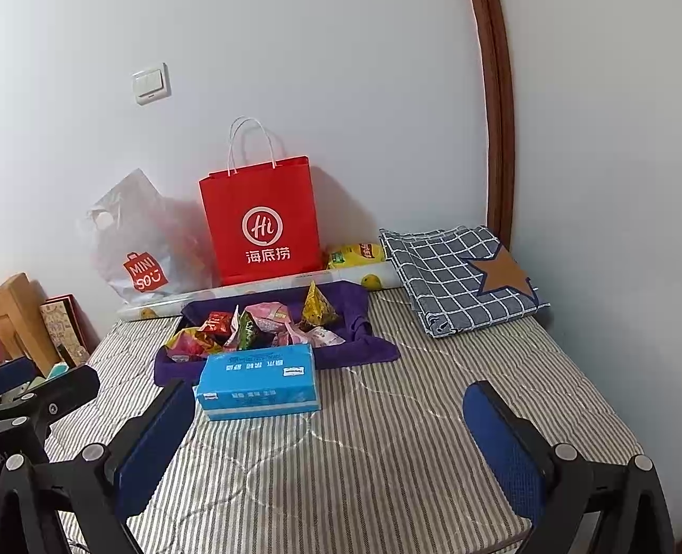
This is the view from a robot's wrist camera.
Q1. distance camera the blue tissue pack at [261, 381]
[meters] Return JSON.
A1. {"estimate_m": 0.385}

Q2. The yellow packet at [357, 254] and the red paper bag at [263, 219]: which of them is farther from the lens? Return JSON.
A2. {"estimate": "yellow packet"}

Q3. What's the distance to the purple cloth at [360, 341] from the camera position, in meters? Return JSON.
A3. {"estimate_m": 0.478}

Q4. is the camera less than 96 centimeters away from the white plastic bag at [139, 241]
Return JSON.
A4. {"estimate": true}

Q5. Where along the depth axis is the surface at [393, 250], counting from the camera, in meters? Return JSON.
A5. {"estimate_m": 0.655}

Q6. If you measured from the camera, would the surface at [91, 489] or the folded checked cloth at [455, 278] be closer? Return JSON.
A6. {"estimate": "surface at [91, 489]"}

